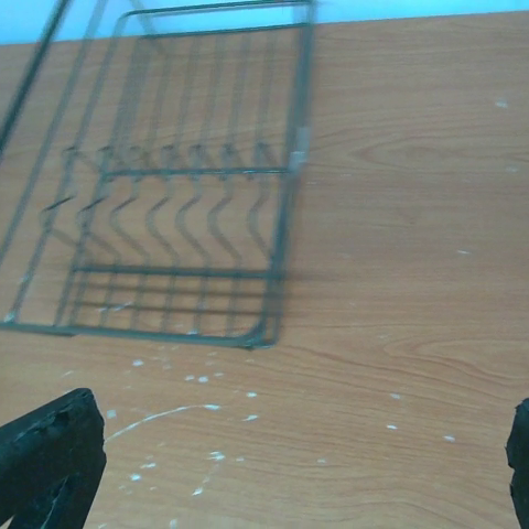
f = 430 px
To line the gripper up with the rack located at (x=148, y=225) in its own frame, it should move 6 in left and 4 in down.
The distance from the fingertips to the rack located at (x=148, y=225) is 15 in.
